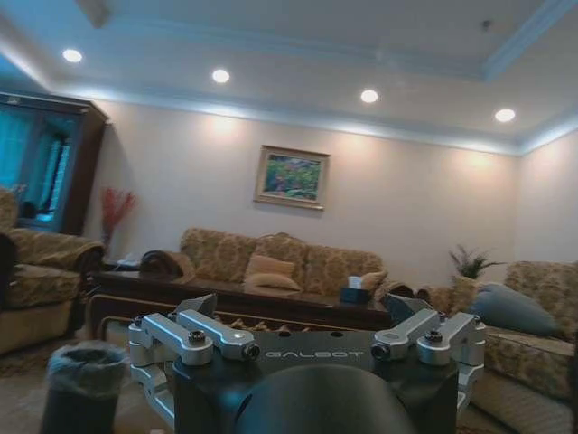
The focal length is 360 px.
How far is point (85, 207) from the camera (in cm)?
395.4
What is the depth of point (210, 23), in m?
3.154
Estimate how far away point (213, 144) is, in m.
4.187
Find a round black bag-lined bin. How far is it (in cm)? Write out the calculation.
Pixel: (79, 391)
Endpoints: (48, 385), (119, 393)
Apparent size = sqrt((119 - 48)^2 + (393 - 385)^2) = 71 px
Real size ≈ 21.6 cm
Depth = focal length * real size / apparent size = 360 * 21.6 / 71 = 109.5 cm
